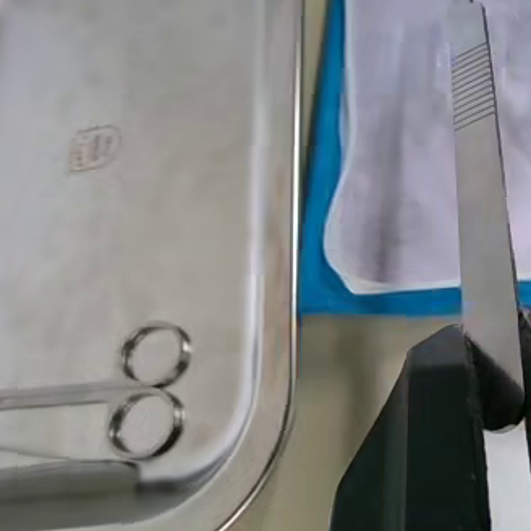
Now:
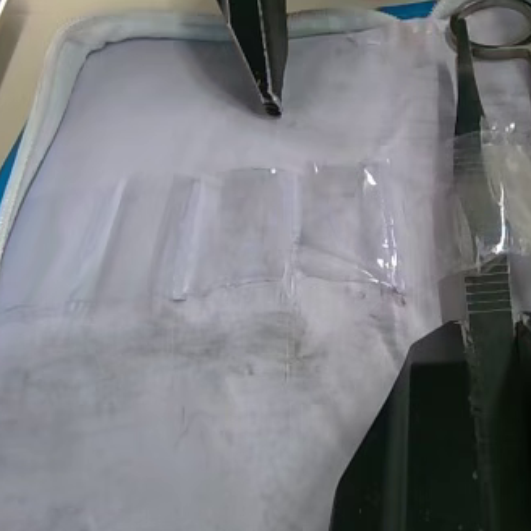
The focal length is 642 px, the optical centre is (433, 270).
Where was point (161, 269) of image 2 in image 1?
[430, 78]
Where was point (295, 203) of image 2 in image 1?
[502, 37]
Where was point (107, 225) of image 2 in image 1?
[396, 52]
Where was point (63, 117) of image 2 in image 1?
out of view
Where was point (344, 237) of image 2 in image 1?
out of view
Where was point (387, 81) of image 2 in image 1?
out of view
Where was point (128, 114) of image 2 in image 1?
out of view
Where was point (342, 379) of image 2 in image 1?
out of view
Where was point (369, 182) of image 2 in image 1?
out of view
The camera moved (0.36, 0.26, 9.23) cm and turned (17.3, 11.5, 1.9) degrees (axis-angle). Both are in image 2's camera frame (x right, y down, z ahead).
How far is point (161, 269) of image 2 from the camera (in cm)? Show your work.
In image 1: (430, 78)
Lens distortion: small
With the camera's turn undone = (430, 78) rotated by (-17.3, -11.5, -1.9) degrees = (298, 278)
Shift in x = 298 − 161 = 137 px
Pixels from centre = 298 − 433 = -135 px
Depth = (focal length × move right − pixels from centre × move ahead) ÷ shift = (642 × 0.36 − (-135) × 9.23) ÷ 137 = (231.12 − (-1246.05)) ÷ 137 = 1477.17 ÷ 137 = 10.8 cm
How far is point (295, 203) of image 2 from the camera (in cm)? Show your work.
In image 1: (502, 37)
Lens distortion: small
With the camera's turn undone = (502, 37) rotated by (-17.3, -11.5, -1.9) degrees = (367, 241)
Shift in x = 367 − 295 = 72 px
Pixels from centre = 367 − 433 = -66 px
Depth = (focal length × move right − pixels from centre × move ahead) ÷ shift = (642 × 0.36 − (-66) × 9.23) ÷ 72 = (231.12 − (-609.18)) ÷ 72 = 840.3 ÷ 72 = 11.7 cm
